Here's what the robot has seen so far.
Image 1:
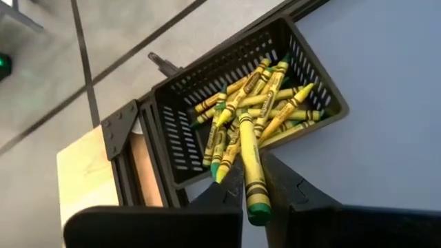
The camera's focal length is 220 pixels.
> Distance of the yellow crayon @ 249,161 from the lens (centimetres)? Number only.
9.3
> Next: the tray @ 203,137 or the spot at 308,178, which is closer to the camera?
spot at 308,178
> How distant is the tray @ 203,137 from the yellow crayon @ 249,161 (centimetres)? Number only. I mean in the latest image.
16.6
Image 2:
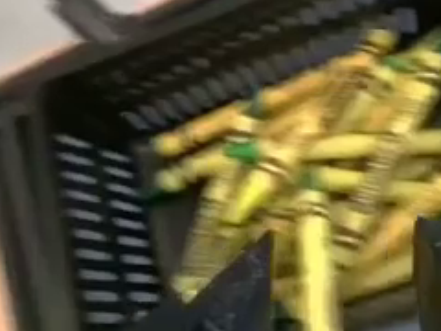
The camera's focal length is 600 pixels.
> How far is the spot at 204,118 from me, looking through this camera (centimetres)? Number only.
23.3
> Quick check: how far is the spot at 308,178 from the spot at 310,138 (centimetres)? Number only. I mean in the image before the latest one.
3.7
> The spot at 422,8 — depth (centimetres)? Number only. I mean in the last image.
20.1
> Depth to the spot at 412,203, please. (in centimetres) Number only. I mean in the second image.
18.8
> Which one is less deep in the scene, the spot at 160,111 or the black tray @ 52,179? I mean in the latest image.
black tray @ 52,179
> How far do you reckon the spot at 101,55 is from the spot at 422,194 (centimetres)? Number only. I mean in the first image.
208.2
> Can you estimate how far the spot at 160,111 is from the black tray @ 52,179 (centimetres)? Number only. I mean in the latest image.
5.2
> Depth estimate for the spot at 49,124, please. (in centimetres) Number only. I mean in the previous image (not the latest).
179.8
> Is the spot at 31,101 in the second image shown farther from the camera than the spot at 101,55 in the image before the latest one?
no
